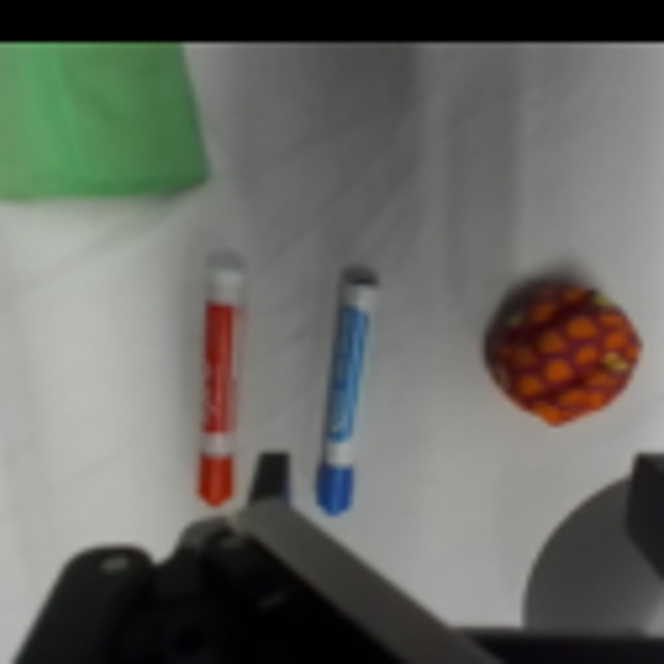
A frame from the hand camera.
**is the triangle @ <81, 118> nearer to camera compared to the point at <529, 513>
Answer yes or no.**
yes

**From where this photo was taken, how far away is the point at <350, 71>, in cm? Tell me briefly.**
The point at <350, 71> is at a depth of 30.1 centimeters.

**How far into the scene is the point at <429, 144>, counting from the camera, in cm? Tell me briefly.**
The depth of the point at <429, 144> is 31.0 centimeters.

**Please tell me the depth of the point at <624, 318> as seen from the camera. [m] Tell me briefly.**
Measured from the camera, the point at <624, 318> is 0.292 meters away.

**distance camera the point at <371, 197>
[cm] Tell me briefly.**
The camera sees the point at <371, 197> at a depth of 31.2 centimeters.

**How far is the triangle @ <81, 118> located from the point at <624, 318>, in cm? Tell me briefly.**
The distance separating the triangle @ <81, 118> and the point at <624, 318> is roughly 24.7 centimeters.

